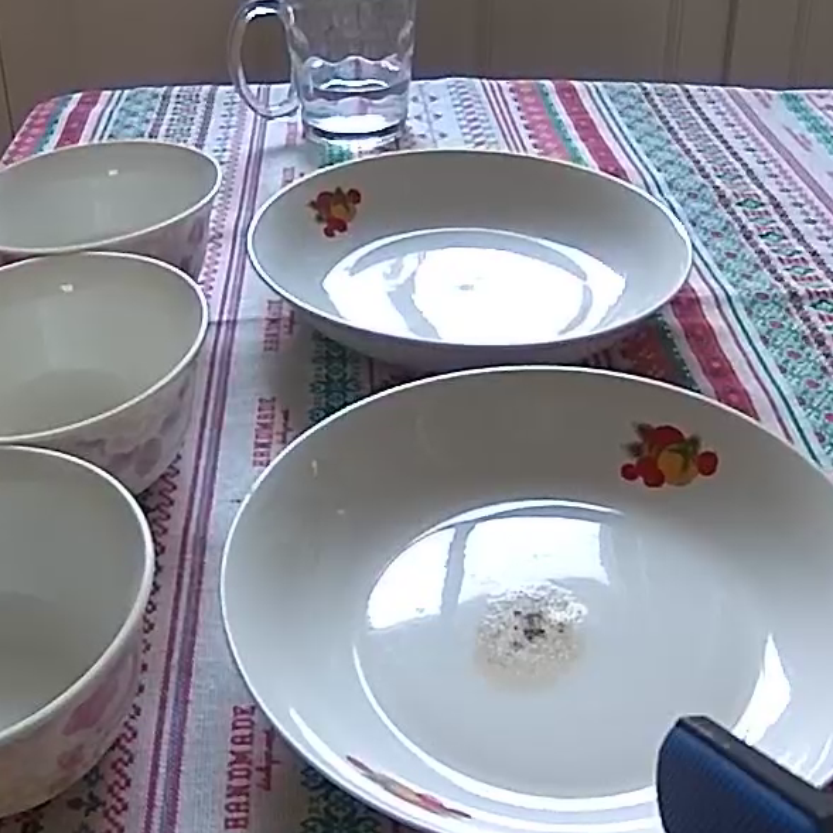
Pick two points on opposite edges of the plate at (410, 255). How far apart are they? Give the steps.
True span: about 18.0 cm
Edges: (251, 259), (690, 259)
Span in pixels = 690 - 251 = 439 px
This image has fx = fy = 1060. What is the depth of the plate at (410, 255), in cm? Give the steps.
Depth = focal length * true span / span in pixels = 1060 * 18.0 / 439 = 43.5 cm
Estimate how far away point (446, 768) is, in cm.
26.0
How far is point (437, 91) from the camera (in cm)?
64.5
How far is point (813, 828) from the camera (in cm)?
9.5
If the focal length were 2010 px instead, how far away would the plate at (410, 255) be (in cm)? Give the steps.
Depth = focal length * true span / span in pixels = 2010 * 18.0 / 439 = 82.4 cm
